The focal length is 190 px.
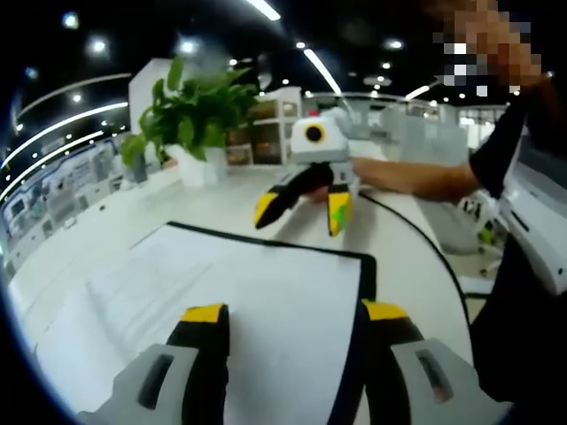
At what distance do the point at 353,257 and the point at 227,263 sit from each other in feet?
0.408

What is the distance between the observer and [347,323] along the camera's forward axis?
0.110m

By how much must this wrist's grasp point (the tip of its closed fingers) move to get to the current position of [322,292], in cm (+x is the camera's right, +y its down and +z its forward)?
(2.7, 0.9, 1.4)

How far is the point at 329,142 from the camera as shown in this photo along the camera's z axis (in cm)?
21.5

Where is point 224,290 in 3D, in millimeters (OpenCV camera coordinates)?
(-56, 63, 144)

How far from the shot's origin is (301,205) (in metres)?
0.297

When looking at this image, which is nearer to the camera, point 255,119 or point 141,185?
point 255,119

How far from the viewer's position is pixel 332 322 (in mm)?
113

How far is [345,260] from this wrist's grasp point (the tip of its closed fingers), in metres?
0.072

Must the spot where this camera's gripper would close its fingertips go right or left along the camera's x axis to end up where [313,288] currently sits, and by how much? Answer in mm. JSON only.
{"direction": "right", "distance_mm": 20}

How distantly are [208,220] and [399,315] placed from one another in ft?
0.887

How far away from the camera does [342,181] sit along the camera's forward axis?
0.205 metres

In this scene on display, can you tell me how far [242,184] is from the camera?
1.388ft

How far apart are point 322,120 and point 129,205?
0.550m

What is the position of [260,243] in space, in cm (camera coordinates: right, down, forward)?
(-3.3, 3.1, 20.7)

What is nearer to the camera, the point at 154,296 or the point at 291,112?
the point at 154,296

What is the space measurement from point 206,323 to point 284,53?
4.321 meters

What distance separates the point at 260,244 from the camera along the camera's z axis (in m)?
0.206

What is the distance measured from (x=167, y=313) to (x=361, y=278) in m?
0.167

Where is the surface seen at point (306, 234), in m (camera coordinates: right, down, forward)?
(0.019, 0.021, 0.222)

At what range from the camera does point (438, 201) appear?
0.306 m

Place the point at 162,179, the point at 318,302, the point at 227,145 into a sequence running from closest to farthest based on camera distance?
the point at 318,302, the point at 227,145, the point at 162,179

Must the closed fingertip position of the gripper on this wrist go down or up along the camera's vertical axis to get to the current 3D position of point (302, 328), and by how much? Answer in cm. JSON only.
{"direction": "down", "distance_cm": 2.4}

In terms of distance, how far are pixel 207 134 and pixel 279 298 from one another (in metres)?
0.359

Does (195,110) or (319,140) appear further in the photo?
(195,110)

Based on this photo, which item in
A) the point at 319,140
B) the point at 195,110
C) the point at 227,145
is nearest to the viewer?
the point at 319,140

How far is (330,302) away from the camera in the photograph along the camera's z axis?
0.425ft
